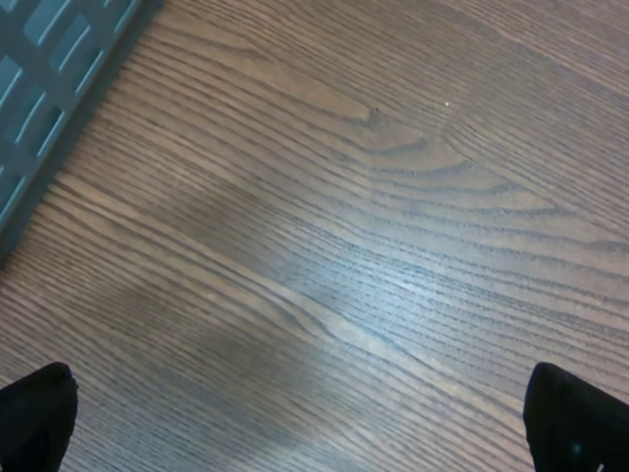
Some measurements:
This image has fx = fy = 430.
- Under 50 centimeters from the camera, point (176,22)?
Options: No | Yes
- Yes
- I want to know how far point (112,140) is from the camera.
Options: 24.7 centimeters | 37.6 centimeters | 57.1 centimeters | 86.7 centimeters
- 24.7 centimeters
- Between point (172,268) and point (536,89), which is nearer the lens?
Options: point (536,89) | point (172,268)
- point (172,268)
- Could you work out the distance between point (536,89) and point (112,140)?
Options: 38.9 centimeters | 80.2 centimeters | 55.8 centimeters | 27.1 centimeters
- 27.1 centimeters
- Could you estimate how far point (189,196) is from the camera?
Options: 24.9 centimeters | 48.9 centimeters | 34.9 centimeters
- 24.9 centimeters
- Estimate depth: point (611,388).
Options: 26.3 centimeters | 16.4 centimeters
- 26.3 centimeters
- Looking at this photo, what's the depth of point (169,81)?
Options: 25.6 centimeters | 16.1 centimeters | 6.4 centimeters | 10.2 centimeters
- 25.6 centimeters
